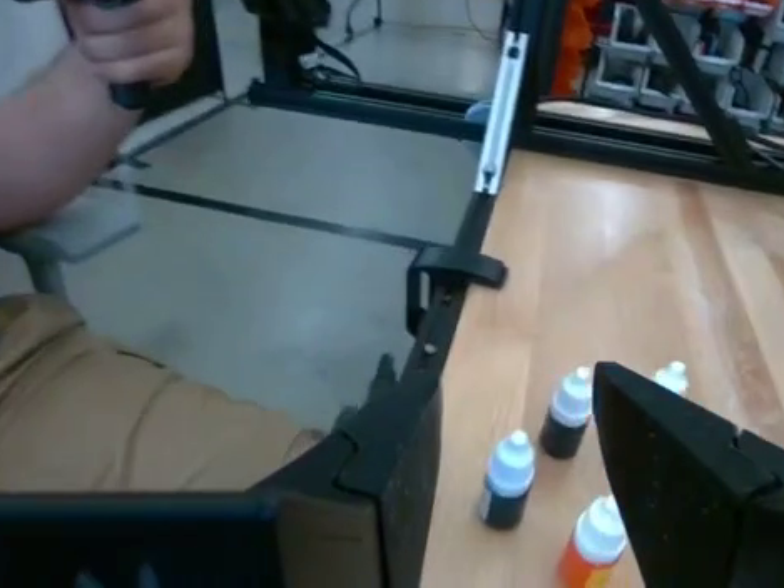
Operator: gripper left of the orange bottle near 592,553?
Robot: yep
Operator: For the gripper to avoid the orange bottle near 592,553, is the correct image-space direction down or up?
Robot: up
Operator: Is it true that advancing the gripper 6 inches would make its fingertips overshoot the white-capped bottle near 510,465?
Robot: yep
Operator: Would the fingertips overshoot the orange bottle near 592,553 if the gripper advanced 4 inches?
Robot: yep
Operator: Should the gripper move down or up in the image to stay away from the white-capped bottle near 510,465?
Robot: up
